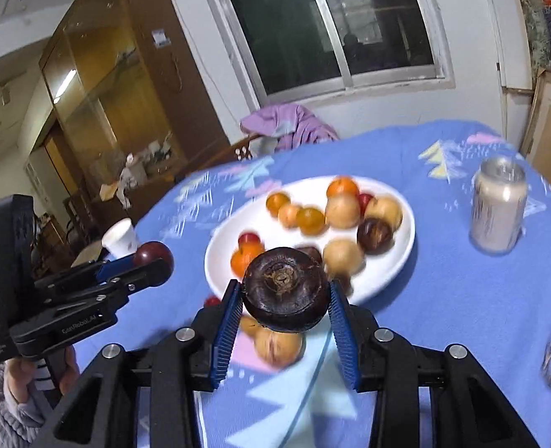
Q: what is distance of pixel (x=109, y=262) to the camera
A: 0.199m
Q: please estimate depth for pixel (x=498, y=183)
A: 0.171m
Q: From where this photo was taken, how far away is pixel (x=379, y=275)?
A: 0.240m
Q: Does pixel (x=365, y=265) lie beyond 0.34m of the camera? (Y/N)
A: N
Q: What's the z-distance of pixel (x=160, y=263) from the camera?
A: 0.192m
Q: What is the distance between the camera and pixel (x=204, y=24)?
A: 1.125m
